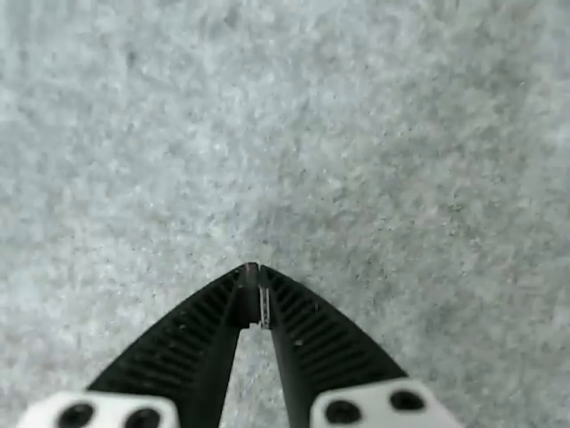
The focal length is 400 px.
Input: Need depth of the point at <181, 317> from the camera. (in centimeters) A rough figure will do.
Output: 10
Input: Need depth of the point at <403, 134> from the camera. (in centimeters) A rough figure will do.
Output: 13
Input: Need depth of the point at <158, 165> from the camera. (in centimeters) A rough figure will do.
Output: 13
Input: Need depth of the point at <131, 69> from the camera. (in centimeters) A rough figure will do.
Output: 12
